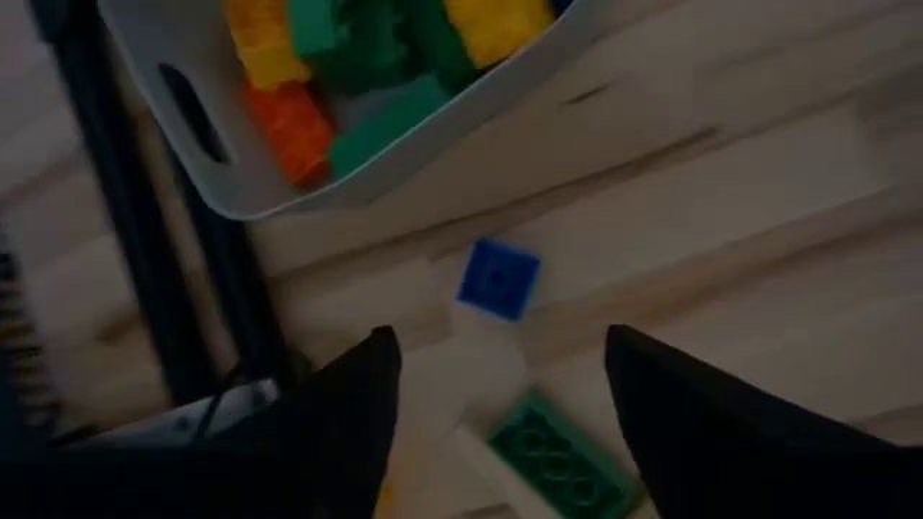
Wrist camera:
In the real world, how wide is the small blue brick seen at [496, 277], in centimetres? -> Somewhere near 3 centimetres.
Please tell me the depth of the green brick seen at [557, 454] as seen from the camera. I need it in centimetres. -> 22 centimetres.
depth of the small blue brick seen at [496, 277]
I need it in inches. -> It's 9 inches away.
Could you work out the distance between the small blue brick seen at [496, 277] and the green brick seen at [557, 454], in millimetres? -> Best guess: 89 millimetres.
